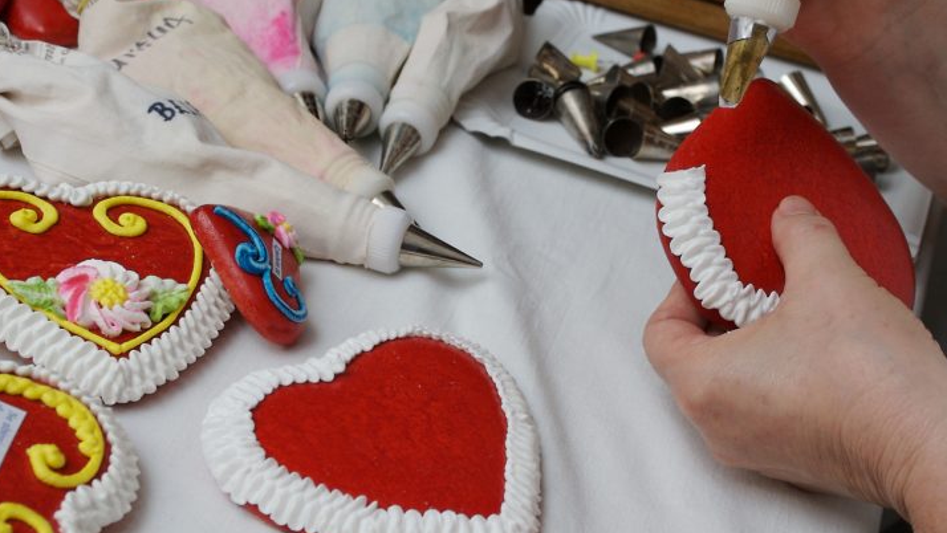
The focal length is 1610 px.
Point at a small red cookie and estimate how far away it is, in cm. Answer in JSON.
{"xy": [748, 196], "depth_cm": 70.8}
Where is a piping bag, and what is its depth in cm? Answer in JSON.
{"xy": [145, 139], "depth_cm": 76.0}
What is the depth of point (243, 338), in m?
0.728
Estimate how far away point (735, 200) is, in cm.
70.3
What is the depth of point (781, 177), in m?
0.724
